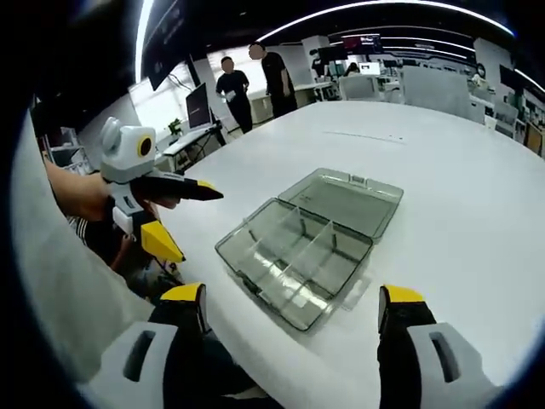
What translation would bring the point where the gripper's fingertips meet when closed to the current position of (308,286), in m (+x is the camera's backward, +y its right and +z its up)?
(-0.069, 0.016, -0.038)

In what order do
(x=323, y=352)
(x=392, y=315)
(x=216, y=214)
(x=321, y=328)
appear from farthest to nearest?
(x=216, y=214) > (x=321, y=328) > (x=323, y=352) > (x=392, y=315)

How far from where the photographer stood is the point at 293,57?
4209mm

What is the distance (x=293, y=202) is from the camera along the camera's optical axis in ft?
0.929

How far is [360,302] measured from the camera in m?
0.164

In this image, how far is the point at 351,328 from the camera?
5.69 inches

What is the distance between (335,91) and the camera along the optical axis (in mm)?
3355

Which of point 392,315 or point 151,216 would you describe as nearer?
point 392,315

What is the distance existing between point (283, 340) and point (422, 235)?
8.69 inches

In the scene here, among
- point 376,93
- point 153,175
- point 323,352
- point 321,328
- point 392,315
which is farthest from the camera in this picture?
point 376,93

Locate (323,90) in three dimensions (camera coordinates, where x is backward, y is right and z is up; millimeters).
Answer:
(-3454, 872, 2699)

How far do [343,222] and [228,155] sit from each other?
562mm

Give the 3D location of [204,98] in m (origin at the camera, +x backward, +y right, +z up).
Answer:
(-0.712, -0.402, 0.547)

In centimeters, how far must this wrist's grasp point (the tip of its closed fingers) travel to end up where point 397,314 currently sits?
7.8

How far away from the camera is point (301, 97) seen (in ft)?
11.882

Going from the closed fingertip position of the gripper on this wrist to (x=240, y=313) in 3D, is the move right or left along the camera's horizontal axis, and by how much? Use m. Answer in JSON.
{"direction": "left", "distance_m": 0.066}

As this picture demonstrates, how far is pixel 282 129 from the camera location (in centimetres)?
73.8

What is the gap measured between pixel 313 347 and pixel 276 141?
61.6cm

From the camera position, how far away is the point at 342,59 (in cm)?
263.3

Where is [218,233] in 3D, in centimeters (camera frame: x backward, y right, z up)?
(-31.6, -12.4, -4.9)

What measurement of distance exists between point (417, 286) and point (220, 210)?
37.5 cm

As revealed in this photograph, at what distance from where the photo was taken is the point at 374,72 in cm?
200.2

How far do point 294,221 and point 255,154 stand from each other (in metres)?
0.403

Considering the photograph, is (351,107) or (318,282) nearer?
(318,282)

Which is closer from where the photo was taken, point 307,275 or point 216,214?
point 307,275

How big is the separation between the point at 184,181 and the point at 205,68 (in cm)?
496.9

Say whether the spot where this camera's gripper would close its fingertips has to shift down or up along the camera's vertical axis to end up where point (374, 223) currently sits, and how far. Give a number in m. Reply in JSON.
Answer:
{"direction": "up", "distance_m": 0.034}
